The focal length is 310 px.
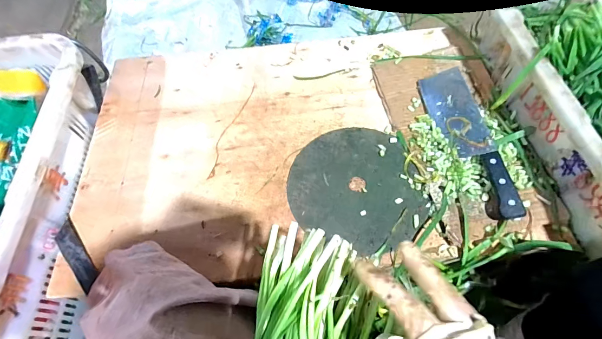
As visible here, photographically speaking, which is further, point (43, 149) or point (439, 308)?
point (43, 149)

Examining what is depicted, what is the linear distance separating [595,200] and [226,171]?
0.510 metres

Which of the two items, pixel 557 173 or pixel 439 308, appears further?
pixel 557 173

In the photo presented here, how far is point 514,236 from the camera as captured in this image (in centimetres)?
42.3

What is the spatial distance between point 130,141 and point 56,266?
0.215m

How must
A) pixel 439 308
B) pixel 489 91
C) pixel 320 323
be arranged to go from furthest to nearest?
pixel 489 91 → pixel 320 323 → pixel 439 308

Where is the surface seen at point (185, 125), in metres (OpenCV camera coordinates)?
(-0.203, -0.077, 0.546)

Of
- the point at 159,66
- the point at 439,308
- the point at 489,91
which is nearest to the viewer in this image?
the point at 439,308

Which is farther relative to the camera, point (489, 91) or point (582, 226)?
point (489, 91)

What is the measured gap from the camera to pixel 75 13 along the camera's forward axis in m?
1.106

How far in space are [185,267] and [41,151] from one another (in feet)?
0.849

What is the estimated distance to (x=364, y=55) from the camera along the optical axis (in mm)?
602

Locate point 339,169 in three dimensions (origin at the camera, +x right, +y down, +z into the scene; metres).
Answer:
(0.061, 0.000, 0.490)

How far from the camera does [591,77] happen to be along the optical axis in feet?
1.492

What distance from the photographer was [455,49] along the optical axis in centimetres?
58.0

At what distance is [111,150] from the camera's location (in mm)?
524

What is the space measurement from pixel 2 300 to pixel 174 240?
7.75 inches

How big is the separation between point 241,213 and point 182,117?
0.719 feet

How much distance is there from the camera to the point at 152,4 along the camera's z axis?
1073mm

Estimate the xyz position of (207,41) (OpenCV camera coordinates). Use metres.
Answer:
(-0.293, -0.401, 0.976)

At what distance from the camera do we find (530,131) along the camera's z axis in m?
0.482

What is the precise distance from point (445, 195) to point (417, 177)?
4.7 cm

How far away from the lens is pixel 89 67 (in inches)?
22.06
